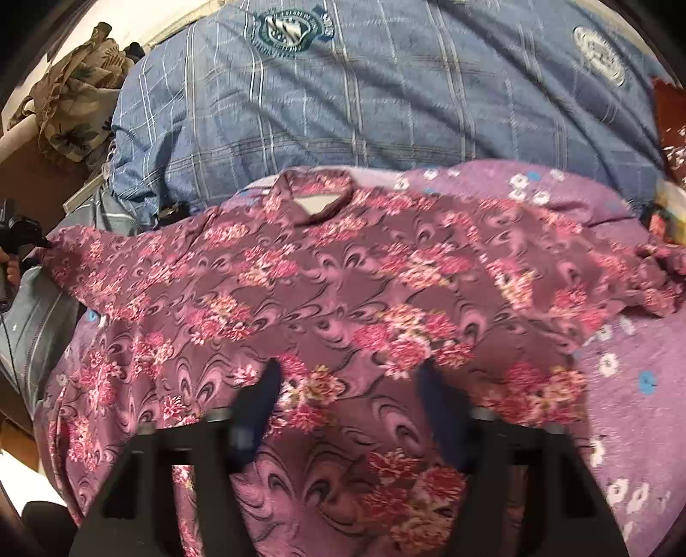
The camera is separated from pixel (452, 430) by 7.3 centimeters.
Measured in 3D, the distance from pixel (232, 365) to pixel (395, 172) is 28.2 centimeters.
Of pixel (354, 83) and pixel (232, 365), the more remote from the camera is pixel (354, 83).
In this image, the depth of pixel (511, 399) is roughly 12.5 centimeters.
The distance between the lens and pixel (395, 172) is 30.4 centimeters.
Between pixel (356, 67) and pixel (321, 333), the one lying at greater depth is pixel (356, 67).
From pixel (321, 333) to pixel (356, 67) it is 35.0 centimeters.
